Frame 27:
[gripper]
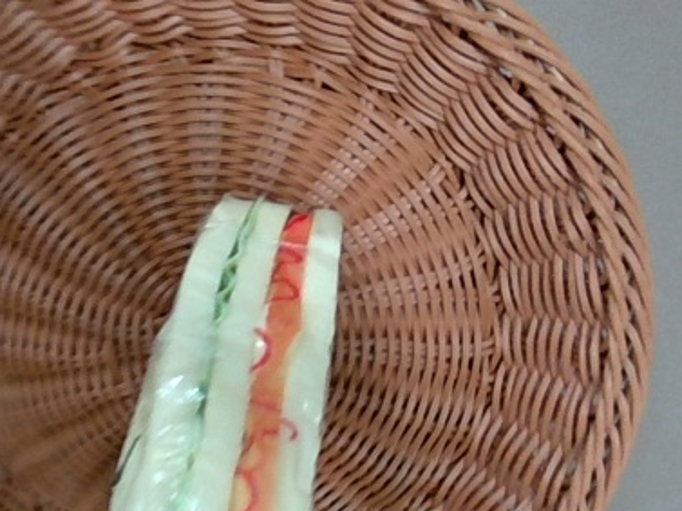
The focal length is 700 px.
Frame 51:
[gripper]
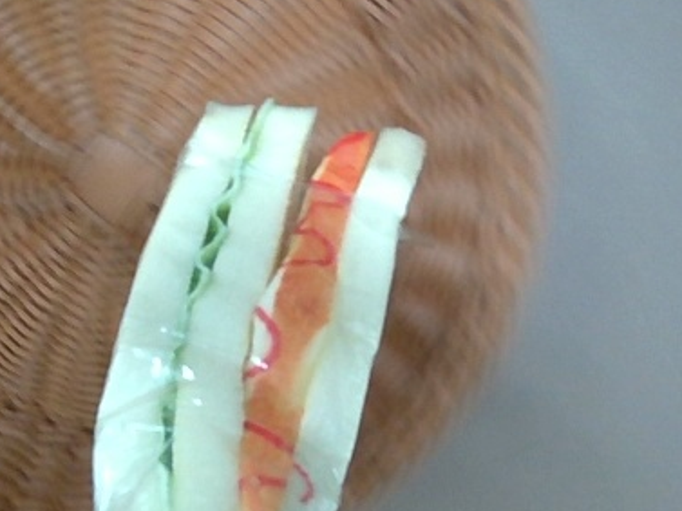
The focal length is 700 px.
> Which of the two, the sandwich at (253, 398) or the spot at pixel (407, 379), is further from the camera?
The spot at pixel (407, 379).
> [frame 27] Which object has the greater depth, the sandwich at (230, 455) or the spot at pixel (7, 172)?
The spot at pixel (7, 172).
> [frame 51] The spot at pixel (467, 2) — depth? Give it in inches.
About 8.9in.
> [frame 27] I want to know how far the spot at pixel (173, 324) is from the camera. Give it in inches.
About 8.5in.
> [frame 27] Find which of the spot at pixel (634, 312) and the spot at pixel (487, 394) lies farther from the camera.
The spot at pixel (487, 394).
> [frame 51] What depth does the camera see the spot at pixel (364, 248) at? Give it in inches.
About 5.3in.
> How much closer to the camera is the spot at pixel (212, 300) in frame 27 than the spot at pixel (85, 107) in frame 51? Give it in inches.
1.7in.
